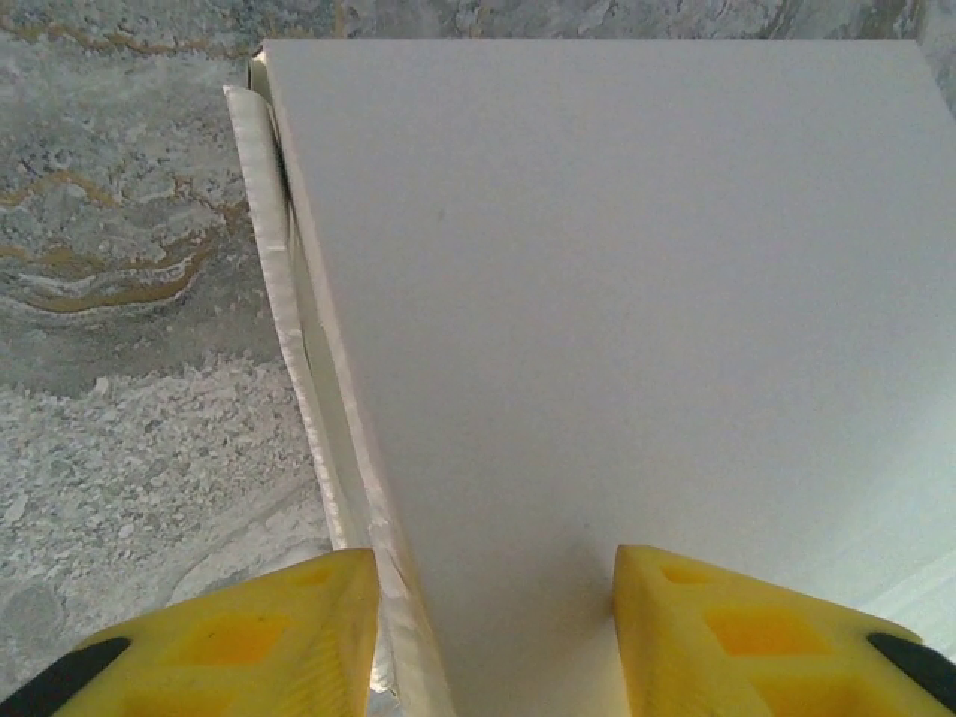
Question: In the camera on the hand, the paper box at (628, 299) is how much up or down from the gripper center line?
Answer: 1.3 inches up

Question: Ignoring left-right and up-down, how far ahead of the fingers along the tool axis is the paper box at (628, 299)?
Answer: 1.5 inches

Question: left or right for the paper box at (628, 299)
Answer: Right

